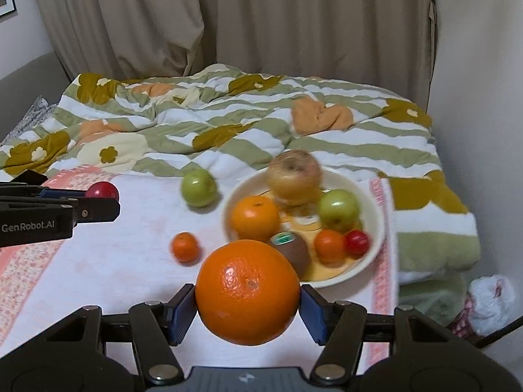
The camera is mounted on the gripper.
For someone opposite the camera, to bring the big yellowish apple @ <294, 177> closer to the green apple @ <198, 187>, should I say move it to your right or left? right
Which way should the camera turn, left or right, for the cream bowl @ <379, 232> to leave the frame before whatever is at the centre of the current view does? left
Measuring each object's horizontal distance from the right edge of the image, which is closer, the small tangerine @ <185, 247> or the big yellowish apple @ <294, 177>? the big yellowish apple
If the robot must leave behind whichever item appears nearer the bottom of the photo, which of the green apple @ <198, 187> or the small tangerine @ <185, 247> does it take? the green apple
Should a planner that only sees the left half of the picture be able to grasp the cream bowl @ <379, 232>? no
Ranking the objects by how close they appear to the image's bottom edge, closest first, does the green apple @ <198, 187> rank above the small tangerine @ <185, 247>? no
